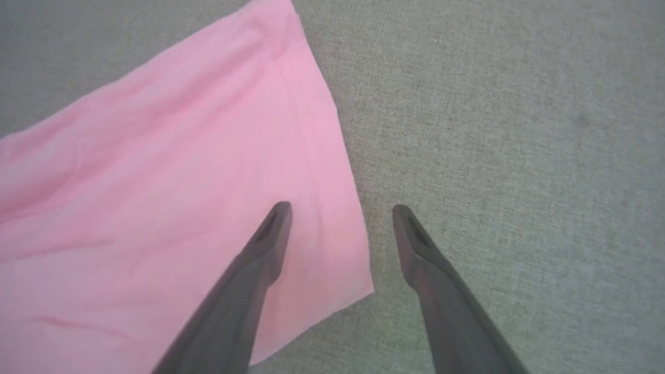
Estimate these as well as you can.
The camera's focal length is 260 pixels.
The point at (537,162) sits 12 cm from the camera.
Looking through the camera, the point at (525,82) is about 13 cm away.
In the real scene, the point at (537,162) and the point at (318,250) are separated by 11 cm, point to point.
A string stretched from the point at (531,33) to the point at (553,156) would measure 7 cm.
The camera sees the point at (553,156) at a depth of 12 cm.
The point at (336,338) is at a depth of 11 cm.
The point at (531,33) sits 14 cm from the camera.
